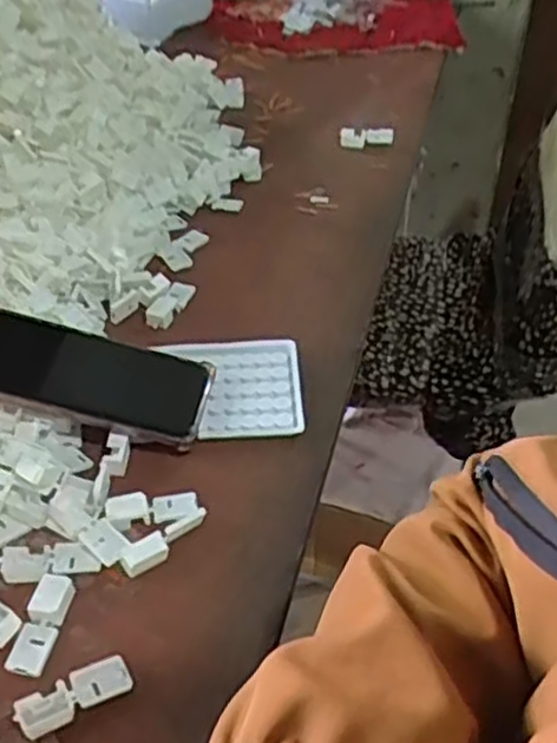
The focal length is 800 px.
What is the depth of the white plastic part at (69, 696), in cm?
40.2
